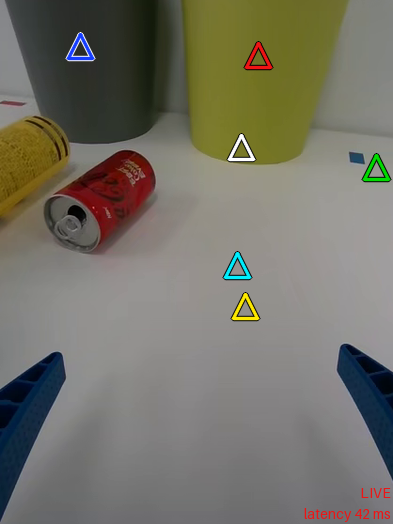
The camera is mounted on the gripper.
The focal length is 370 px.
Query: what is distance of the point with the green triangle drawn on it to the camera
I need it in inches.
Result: 18.4
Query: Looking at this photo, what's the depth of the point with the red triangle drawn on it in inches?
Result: 14.6
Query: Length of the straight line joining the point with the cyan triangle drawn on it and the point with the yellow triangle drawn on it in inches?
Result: 1.9
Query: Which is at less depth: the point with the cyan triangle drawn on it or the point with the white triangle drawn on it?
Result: point with the cyan triangle drawn on it
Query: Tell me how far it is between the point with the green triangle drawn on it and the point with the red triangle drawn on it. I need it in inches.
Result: 8.4
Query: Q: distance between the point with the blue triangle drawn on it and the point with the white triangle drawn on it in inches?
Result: 8.6
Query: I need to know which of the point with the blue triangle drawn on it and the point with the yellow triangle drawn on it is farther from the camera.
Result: point with the blue triangle drawn on it
